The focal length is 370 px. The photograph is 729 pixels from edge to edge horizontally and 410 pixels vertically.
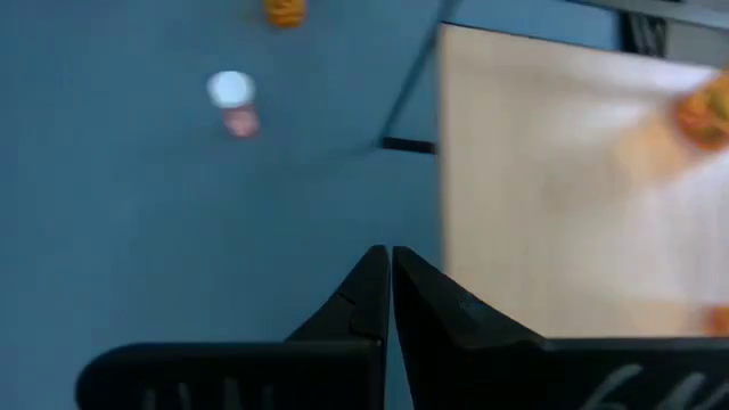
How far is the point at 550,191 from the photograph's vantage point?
181 millimetres

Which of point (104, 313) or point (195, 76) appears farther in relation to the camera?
point (195, 76)

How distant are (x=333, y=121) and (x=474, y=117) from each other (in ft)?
0.568

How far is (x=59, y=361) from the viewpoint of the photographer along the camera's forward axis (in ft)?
0.818

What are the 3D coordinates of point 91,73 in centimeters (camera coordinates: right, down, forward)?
(-23.1, -11.2, 31.3)

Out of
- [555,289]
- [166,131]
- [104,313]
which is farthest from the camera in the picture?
[166,131]

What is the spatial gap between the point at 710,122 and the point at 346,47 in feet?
0.928

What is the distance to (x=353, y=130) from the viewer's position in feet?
1.105

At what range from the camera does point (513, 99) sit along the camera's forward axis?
195 mm

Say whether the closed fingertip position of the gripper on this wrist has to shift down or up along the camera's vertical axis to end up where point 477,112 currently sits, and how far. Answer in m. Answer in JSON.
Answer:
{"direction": "up", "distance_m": 0.065}

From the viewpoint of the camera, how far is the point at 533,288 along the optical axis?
16.5 cm

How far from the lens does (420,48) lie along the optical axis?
14.83 inches

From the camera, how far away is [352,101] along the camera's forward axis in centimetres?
34.5

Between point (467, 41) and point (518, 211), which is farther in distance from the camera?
point (467, 41)

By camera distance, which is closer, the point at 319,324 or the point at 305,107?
the point at 319,324

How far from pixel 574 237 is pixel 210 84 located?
1.002ft

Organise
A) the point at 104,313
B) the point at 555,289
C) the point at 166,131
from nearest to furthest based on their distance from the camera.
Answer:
the point at 555,289 < the point at 104,313 < the point at 166,131

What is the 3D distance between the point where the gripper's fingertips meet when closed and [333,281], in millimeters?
193

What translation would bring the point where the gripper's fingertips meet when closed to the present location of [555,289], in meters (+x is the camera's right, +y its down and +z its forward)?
(0.076, 0.020, 0.058)

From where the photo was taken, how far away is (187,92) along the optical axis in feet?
1.056

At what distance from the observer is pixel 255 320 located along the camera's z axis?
10.90 inches

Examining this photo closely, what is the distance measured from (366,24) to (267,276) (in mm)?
264

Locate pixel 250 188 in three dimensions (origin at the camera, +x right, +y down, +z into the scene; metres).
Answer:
(-0.092, -0.013, 0.306)

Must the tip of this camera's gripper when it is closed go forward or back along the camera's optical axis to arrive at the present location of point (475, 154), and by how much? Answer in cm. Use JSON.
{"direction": "forward", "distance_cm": 7.2}

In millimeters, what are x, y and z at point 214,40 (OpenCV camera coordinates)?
(-136, -152, 341)

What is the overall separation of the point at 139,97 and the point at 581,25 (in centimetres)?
46.9

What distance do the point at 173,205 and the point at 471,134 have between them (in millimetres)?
232
